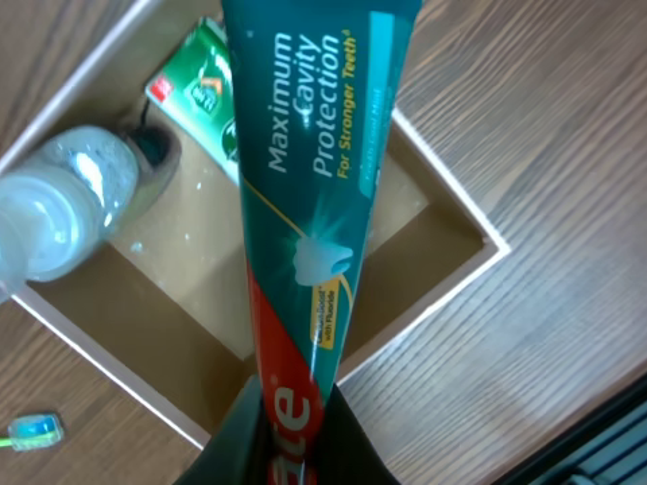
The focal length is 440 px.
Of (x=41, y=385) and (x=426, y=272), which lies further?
(x=41, y=385)

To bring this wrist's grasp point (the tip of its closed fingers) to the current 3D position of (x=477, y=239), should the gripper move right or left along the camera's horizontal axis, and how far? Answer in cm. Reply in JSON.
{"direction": "right", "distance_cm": 8.4}

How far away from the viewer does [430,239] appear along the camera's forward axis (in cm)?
26.7

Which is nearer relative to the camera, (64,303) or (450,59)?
(64,303)

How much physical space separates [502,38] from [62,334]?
30.0 cm

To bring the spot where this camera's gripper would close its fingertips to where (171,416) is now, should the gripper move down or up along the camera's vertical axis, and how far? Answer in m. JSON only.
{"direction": "down", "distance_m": 0.058}

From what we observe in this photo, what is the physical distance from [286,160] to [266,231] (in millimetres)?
11

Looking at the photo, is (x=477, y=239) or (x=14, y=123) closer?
(x=477, y=239)

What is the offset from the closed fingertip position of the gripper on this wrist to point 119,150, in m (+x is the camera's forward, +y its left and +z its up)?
(0.091, 0.081, 0.075)

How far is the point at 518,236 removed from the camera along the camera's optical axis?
31.9 centimetres

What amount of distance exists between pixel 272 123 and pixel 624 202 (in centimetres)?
33.5

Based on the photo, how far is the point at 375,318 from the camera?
24.3 centimetres

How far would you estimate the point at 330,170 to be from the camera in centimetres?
6.2

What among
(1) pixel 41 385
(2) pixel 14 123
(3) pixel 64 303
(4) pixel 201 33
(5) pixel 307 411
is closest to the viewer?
(5) pixel 307 411

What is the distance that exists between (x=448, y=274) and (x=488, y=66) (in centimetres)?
14.5

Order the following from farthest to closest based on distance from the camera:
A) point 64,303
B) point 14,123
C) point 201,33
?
point 14,123, point 201,33, point 64,303

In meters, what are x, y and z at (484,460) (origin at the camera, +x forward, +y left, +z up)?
(0.379, -0.136, -0.184)

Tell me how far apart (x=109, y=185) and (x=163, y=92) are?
85 mm

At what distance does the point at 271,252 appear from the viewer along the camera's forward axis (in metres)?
0.065

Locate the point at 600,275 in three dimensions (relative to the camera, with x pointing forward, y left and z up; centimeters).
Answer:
(33.4, -20.1, -2.4)

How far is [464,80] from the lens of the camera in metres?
0.283

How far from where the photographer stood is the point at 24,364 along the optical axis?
0.316 metres

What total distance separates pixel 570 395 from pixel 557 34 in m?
0.271

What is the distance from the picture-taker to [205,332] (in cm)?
31.5

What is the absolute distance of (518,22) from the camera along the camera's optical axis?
0.275 meters

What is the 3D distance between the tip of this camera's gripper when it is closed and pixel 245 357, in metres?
0.246

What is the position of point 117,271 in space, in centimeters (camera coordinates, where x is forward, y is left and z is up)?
(27.7, 13.5, -1.9)
